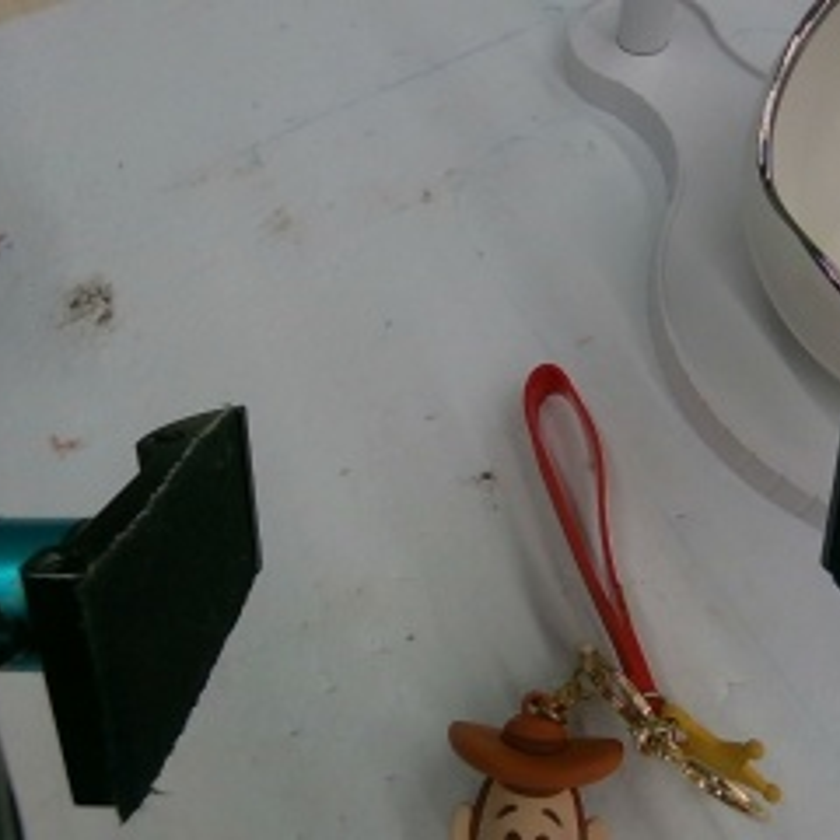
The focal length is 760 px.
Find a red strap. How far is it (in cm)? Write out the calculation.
Position in the image: (547, 383)
Opposite edges: (540, 365), (652, 701)
Span in the image = √((652 − 540)² + (701 − 365)²) = 354 px
Real span ≈ 9.9 cm
Depth = focal length × real span / span in the image = 760 × 9.9 / 354 = 21.3 cm
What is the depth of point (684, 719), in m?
0.175
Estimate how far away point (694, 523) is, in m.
0.220
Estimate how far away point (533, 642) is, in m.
0.208
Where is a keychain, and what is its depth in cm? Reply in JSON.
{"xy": [537, 761], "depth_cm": 16.8}
